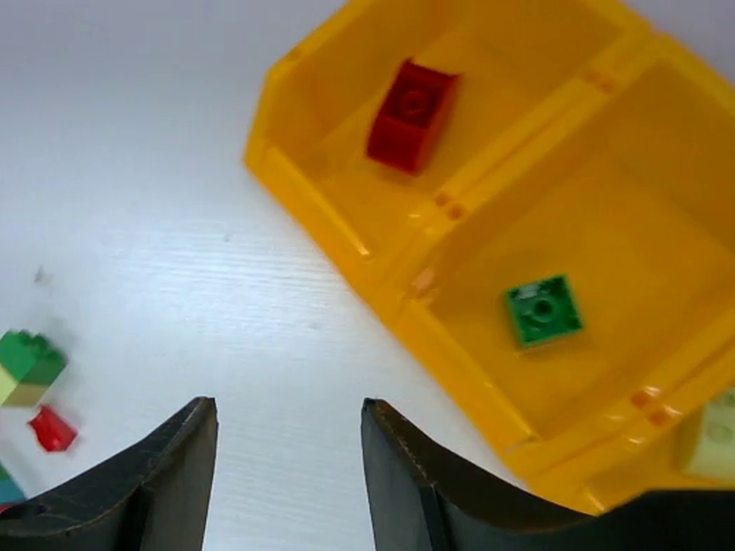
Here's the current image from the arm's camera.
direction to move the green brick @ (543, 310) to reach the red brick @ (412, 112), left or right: left
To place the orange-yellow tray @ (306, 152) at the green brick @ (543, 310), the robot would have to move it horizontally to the right in the image.
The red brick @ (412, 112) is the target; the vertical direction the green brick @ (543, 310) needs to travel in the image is up.
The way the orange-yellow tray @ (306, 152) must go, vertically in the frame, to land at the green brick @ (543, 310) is down.
